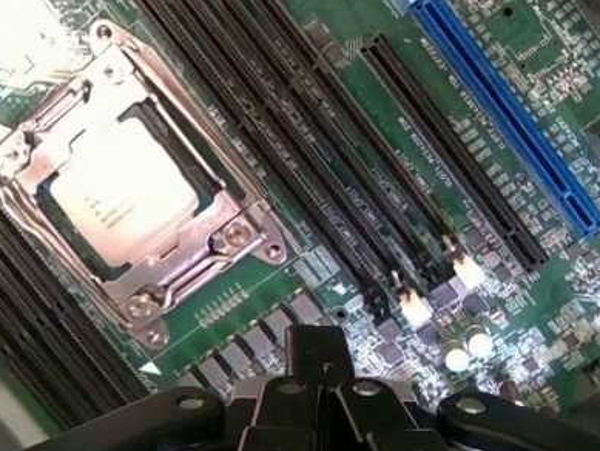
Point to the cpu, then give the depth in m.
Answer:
(122, 189), 0.203 m

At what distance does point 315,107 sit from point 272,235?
0.152ft

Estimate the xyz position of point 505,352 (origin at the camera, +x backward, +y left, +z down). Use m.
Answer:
(-0.215, -0.070, 0.043)

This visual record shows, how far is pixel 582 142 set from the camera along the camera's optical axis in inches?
7.69

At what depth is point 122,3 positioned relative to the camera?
0.196 m

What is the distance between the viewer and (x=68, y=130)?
0.659ft

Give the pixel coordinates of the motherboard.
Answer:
(284, 96)

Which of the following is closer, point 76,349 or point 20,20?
point 20,20

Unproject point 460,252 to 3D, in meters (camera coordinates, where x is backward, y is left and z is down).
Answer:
(-0.192, -0.050, 0.008)

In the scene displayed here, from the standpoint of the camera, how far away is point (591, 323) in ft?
0.688

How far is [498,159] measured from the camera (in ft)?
0.652

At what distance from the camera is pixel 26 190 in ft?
0.684

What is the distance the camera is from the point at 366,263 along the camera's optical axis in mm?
210

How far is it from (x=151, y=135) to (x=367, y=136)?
0.071 meters

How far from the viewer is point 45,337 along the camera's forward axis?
226 millimetres

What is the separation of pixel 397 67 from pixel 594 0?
0.193ft

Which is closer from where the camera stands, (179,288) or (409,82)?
(409,82)

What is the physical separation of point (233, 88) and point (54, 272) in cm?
9.6

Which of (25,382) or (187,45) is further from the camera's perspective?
(25,382)
